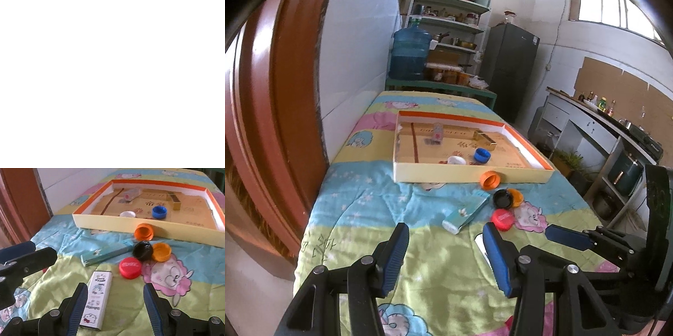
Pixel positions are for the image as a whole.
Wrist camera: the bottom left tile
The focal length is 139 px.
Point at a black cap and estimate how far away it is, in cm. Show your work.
Location: (142, 250)
Endpoints: (132, 254), (152, 248)
Size in the image = √((152 − 132)² + (254 − 248)²) = 21 px
Real size ≈ 3.0 cm
Distance = focal length × real size / size in the image = 139 × 3.0 / 21 = 19.9 cm
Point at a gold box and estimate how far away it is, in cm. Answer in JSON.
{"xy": [174, 201], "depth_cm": 27.1}
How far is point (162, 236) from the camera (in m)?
0.223
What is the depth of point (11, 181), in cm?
20.5
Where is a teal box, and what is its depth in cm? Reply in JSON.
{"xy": [105, 254], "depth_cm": 20.2}
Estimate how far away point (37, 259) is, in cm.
11.1
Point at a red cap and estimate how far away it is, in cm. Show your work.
Location: (130, 268)
Endpoints: (118, 268), (141, 268)
Size in the image = 141 − 118 = 23 px
Real size ≈ 3.0 cm
Distance = focal length × real size / size in the image = 139 × 3.0 / 23 = 18.1 cm
